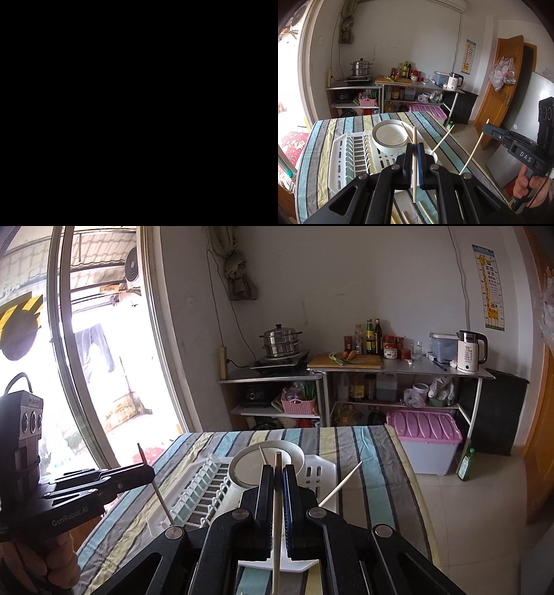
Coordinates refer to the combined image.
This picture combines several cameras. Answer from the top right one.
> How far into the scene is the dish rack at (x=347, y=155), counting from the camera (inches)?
Approx. 12.4 in.
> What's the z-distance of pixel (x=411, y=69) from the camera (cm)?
Approx. 149.9 cm.
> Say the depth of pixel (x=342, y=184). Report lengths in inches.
Approx. 8.6 in.
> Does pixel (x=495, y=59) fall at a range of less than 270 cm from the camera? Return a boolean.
True
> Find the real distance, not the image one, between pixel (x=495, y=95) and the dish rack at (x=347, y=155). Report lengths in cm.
Approx. 201.9 cm.
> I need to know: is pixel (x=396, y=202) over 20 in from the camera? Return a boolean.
False
